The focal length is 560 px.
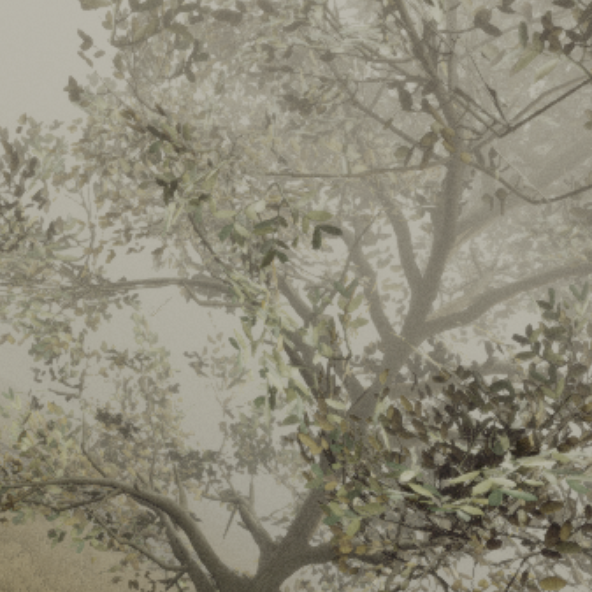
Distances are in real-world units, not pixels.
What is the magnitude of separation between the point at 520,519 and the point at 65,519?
281 inches

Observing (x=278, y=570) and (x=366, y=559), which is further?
(x=278, y=570)

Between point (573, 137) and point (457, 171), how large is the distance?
16.1ft

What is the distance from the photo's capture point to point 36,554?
42.8 ft

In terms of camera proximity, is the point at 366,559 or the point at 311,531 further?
the point at 311,531

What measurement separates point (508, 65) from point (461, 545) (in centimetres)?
858

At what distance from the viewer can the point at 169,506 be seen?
309 inches

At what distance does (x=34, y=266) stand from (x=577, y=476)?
7.03 m

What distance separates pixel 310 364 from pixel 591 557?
4826mm

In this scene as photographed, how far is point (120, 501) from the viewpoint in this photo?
890 centimetres

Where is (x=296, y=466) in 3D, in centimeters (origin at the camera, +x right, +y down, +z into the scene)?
(-6, 390, 1263)

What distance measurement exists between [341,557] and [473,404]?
2.26 metres

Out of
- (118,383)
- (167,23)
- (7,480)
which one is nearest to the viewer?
(167,23)

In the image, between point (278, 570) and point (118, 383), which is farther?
point (118, 383)

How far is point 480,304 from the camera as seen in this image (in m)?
8.71

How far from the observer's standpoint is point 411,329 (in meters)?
8.92

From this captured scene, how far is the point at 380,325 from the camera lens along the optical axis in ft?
30.4

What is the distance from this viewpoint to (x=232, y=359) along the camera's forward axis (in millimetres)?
12388

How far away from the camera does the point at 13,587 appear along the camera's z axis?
11.4 metres

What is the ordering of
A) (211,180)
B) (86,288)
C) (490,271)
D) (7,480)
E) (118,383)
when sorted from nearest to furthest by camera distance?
(211,180) → (7,480) → (86,288) → (490,271) → (118,383)

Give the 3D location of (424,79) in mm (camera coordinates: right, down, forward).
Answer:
(1187, -2054, 5732)

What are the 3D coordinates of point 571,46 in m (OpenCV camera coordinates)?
(1.62, -1.47, 3.69)

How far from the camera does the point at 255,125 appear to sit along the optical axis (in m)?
10.6
